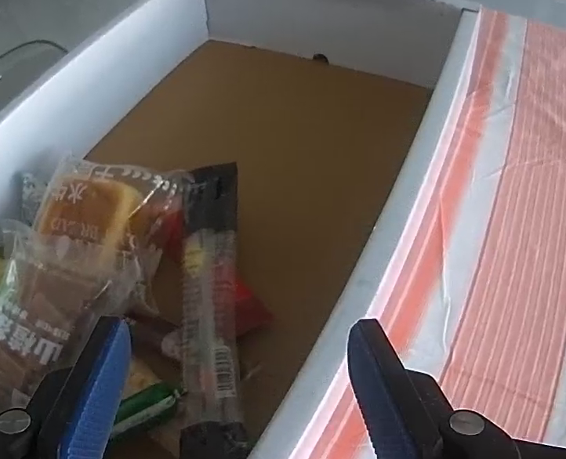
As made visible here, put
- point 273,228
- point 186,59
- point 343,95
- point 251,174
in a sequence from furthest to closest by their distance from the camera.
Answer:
point 186,59 > point 343,95 > point 251,174 > point 273,228

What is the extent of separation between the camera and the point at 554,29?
52.5cm

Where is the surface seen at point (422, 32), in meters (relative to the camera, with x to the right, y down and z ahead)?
(0.134, -0.182, 0.415)

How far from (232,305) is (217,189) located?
0.300 ft

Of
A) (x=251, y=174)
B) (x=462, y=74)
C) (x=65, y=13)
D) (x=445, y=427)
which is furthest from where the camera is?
(x=65, y=13)

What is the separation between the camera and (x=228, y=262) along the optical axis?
316 millimetres

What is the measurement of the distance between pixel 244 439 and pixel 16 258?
19.4 cm

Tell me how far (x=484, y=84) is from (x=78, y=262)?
0.417m

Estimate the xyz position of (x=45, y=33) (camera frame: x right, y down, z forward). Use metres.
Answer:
(-1.021, -0.853, 1.802)

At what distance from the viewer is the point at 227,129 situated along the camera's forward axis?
44.2 centimetres

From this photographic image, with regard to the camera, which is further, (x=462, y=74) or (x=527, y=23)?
(x=527, y=23)

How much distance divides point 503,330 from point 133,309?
0.824 ft

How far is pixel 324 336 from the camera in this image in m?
0.215

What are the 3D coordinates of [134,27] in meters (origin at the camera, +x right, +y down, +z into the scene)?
(-0.143, -0.198, 0.430)

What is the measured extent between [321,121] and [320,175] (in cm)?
6.6

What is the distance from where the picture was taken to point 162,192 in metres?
0.332

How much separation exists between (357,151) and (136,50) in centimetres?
24.0

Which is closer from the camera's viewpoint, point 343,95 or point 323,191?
point 323,191

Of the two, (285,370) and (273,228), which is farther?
(273,228)

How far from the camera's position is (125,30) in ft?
1.381

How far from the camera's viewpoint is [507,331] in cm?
30.3

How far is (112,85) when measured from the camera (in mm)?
436

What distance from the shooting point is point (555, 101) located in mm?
441
